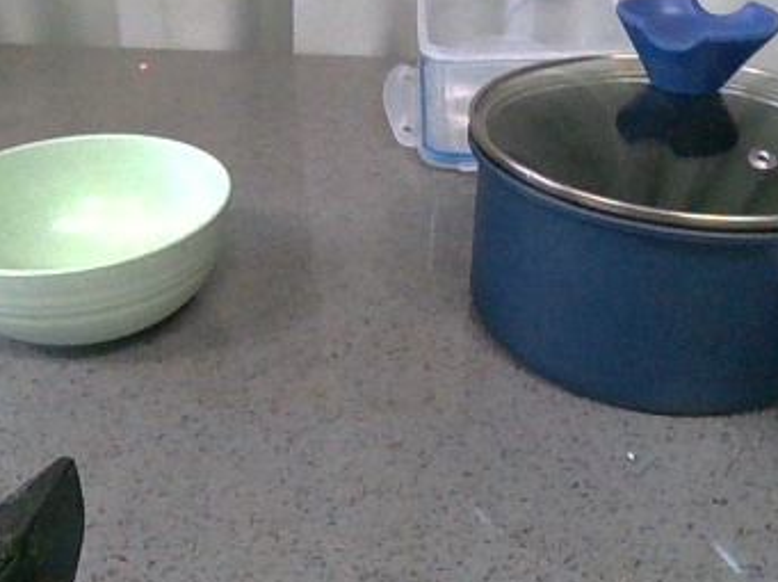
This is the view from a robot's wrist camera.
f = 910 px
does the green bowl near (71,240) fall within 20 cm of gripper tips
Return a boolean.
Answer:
False
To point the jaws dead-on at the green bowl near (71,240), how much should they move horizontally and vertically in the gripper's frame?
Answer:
Left 14.8 cm; down 13.0 cm
